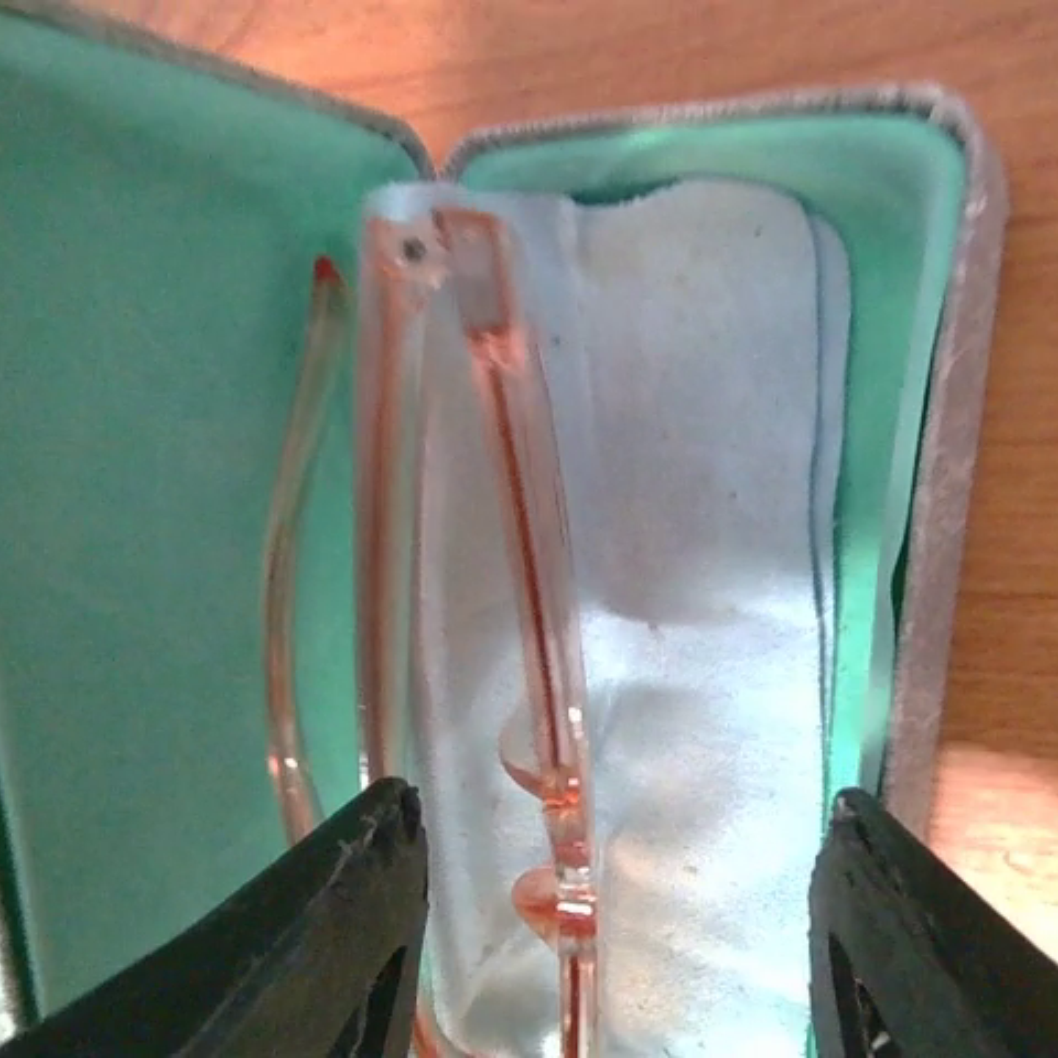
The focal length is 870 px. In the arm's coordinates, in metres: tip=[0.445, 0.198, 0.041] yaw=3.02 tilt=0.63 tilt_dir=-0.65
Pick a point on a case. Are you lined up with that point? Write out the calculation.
Case: pixel (124, 197)
Going straight down, the gripper lands at: (716, 744)
Gap right in the picture ≈ -0.040 m
Gap up in the picture ≈ 0.067 m
Picture right, in the arm's axes = (cos(yaw), sin(yaw)) = (cos(3.02), sin(3.02)) = (-0.993, 0.121)
Picture up, in the arm's axes = (-sin(yaw), cos(yaw)) = (-0.121, -0.993)
Move = gap right * picture right + gap up * picture up = -0.040 * (-0.993, 0.121) + 0.067 * (-0.121, -0.993) = (0.032, -0.071) m
New position = tip + move = (0.445, 0.198) + (0.032, -0.071) = (0.477, 0.127) m
Distance to move = sqrt(0.032^2 + (-0.071)^2) = 0.078 m
Lined up (within 0.02 m)? 0.078 >= 0.02, so no
